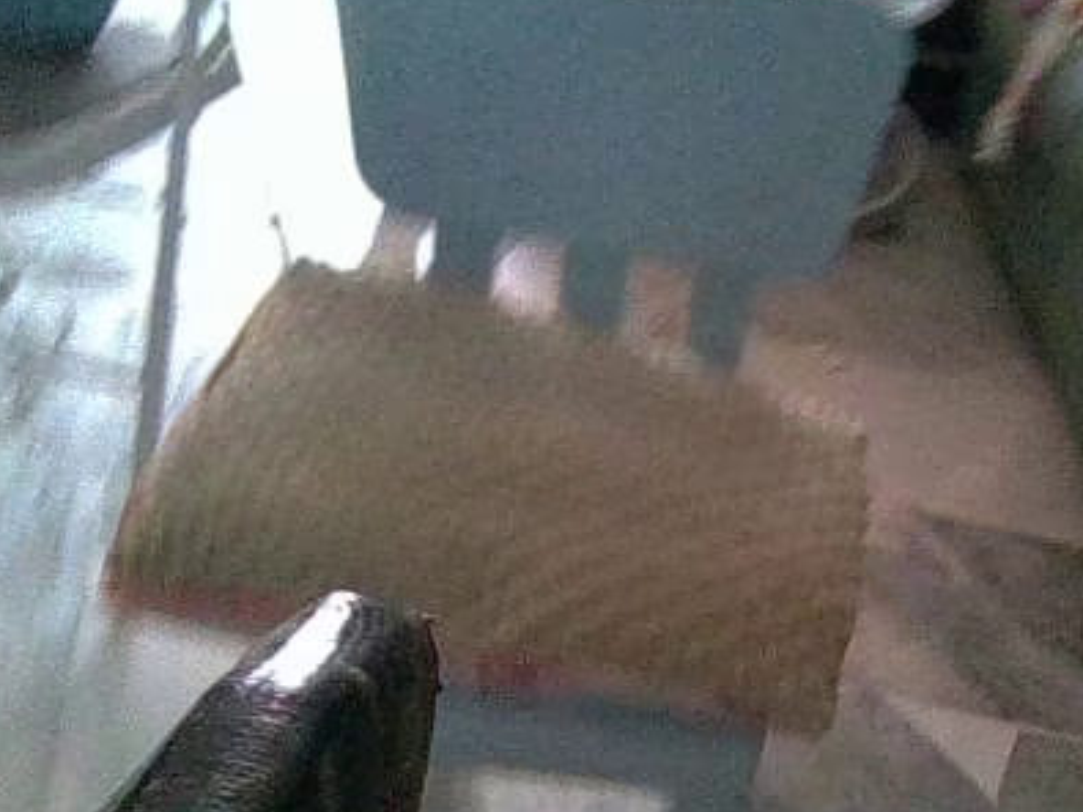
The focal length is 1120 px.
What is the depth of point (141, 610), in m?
0.635
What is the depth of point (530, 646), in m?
0.605
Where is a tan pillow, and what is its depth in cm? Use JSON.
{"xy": [503, 500], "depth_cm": 63.1}
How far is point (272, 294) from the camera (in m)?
0.737
